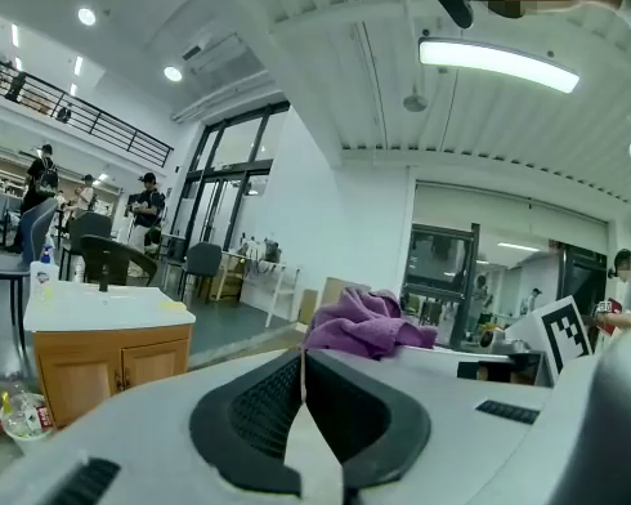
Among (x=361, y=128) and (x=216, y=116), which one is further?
(x=216, y=116)

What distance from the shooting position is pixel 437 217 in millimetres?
2506

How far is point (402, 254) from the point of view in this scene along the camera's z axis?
2.39m

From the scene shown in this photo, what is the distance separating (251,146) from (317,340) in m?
5.08

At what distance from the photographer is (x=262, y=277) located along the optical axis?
2.81 meters

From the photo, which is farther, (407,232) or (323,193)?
(323,193)

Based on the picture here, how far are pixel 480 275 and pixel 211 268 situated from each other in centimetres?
354.4

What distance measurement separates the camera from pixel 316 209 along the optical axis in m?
2.92

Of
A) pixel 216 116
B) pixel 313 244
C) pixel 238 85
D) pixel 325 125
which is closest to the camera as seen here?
pixel 325 125

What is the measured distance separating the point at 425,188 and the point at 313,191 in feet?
5.53

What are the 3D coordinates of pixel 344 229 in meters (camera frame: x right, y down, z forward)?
(0.410, -0.318, 2.720)

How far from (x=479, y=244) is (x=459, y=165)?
3.575 ft

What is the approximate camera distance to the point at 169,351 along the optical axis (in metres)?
0.60

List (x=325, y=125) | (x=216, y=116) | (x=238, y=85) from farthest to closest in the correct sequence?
1. (x=216, y=116)
2. (x=238, y=85)
3. (x=325, y=125)

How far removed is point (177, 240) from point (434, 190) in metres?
5.85

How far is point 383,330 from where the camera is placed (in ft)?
0.44

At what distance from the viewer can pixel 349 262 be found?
8.609ft

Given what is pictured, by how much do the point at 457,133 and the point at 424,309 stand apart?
2.26 meters

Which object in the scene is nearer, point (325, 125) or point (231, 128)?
point (325, 125)

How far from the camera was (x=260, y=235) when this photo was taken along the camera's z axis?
3198 mm

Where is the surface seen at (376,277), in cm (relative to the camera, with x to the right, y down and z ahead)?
(79.4, 32.4, 246.5)

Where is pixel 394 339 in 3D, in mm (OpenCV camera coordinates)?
(57, 62, 129)

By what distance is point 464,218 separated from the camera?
2365 mm
